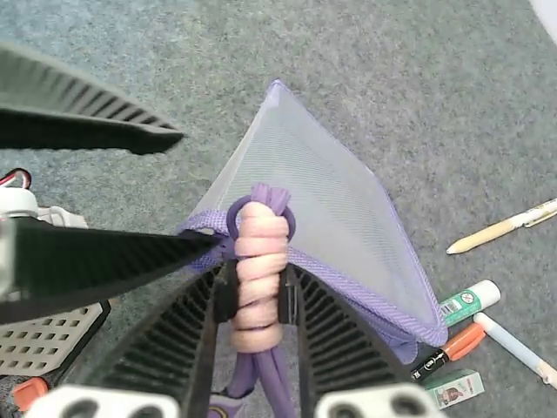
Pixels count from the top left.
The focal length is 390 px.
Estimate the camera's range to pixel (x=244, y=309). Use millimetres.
Somewhere near 115 millimetres.
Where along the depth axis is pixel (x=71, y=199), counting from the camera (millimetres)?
307 millimetres.
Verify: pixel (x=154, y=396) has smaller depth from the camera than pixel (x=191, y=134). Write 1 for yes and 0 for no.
1
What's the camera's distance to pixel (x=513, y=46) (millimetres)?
I'd say 414 millimetres.
